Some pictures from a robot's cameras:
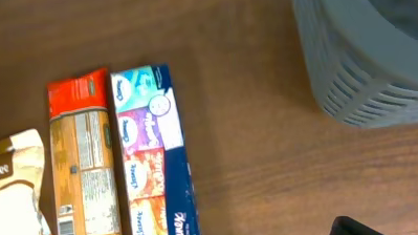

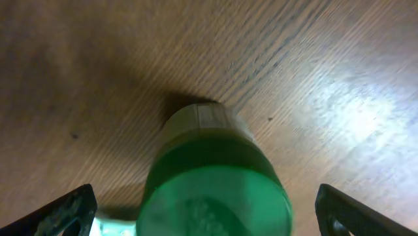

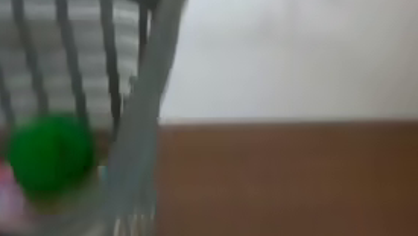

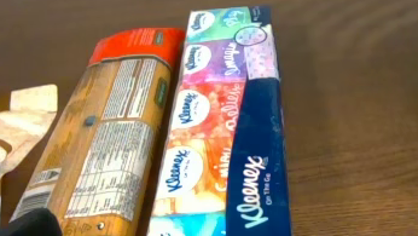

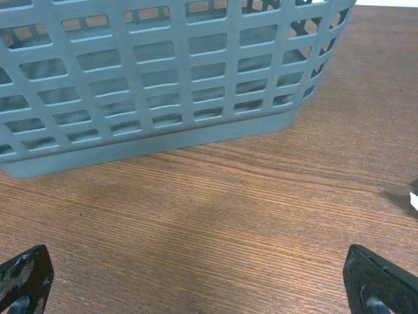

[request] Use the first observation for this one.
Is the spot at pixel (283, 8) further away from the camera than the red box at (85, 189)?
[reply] yes
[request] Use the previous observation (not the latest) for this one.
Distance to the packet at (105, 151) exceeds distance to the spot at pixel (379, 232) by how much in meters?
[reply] 0.068 m
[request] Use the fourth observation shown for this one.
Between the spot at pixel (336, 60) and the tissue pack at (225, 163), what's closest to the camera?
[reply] the tissue pack at (225, 163)
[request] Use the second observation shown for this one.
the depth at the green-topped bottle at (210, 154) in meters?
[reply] 0.083 m
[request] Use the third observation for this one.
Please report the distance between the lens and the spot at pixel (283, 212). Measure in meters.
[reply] 0.554 m
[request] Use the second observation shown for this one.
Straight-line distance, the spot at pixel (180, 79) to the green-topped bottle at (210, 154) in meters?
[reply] 0.079 m
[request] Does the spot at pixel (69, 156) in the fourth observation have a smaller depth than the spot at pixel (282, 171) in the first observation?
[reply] yes
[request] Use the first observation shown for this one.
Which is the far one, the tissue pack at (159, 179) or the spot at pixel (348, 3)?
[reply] the tissue pack at (159, 179)
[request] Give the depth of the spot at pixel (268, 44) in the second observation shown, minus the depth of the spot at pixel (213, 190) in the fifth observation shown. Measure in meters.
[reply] -0.119 m
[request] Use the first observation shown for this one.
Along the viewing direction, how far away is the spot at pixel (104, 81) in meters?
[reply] 0.465 m
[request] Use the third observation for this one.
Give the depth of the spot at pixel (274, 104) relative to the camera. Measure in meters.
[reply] 0.666 m
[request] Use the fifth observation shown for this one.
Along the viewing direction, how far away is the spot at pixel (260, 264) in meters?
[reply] 0.216 m
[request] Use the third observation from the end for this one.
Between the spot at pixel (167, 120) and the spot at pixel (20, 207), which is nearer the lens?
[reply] the spot at pixel (20, 207)
